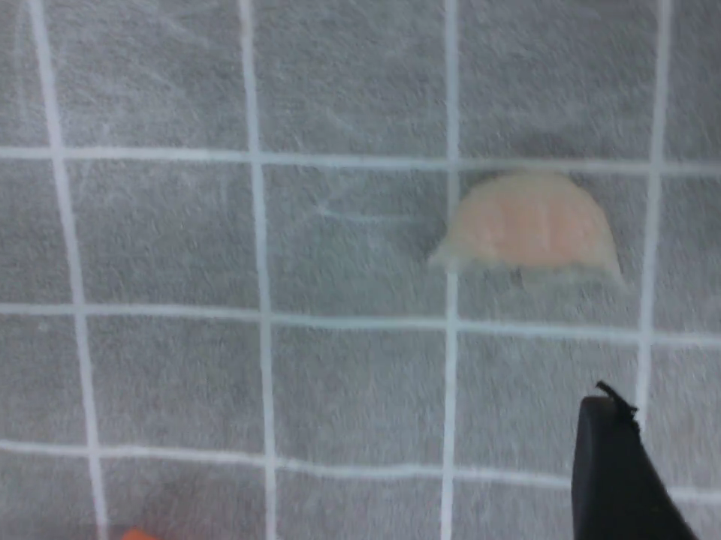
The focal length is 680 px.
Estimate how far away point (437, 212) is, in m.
0.162
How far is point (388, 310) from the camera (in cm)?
16.7
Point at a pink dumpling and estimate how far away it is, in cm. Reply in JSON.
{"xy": [528, 224], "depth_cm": 16.1}
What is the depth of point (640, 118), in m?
0.156
